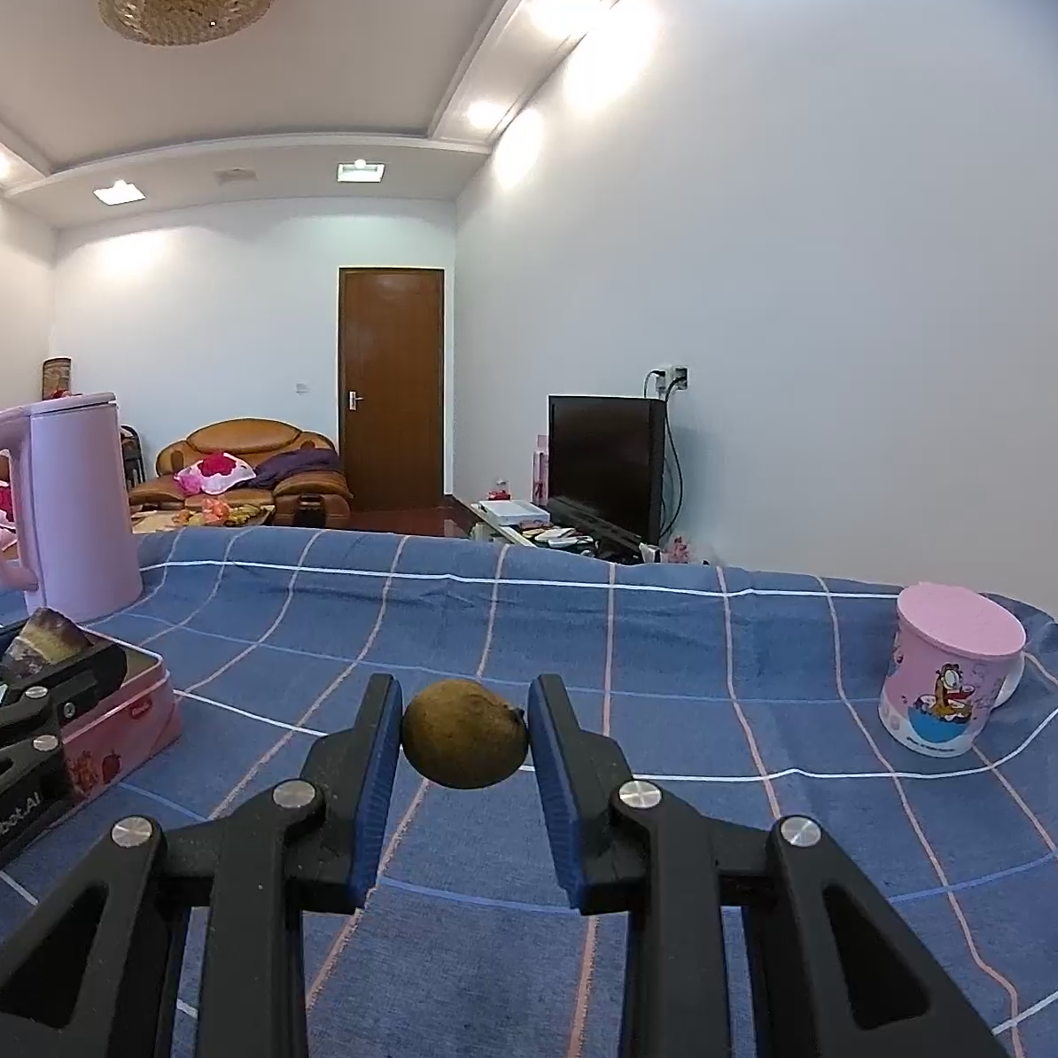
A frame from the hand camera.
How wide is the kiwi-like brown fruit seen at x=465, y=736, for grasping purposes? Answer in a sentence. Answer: The kiwi-like brown fruit seen at x=465, y=736 measures 2.7 centimetres across.
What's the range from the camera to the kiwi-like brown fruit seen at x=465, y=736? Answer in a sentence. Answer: Along the camera's viewing axis, the kiwi-like brown fruit seen at x=465, y=736 is 10.9 centimetres out.
